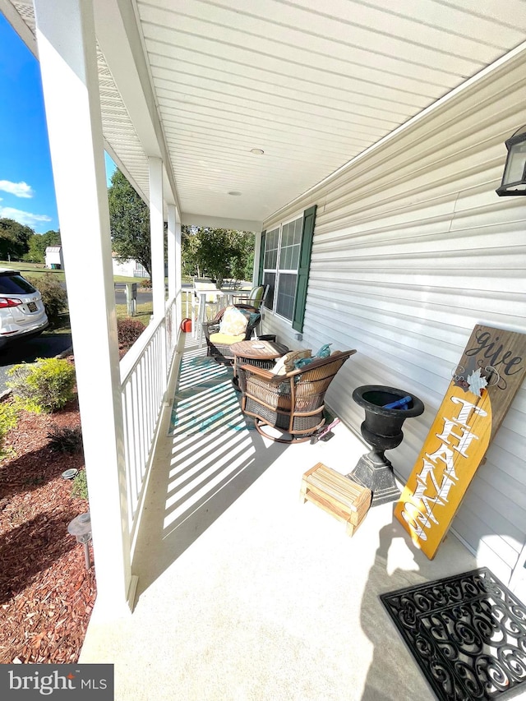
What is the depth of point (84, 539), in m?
1.491
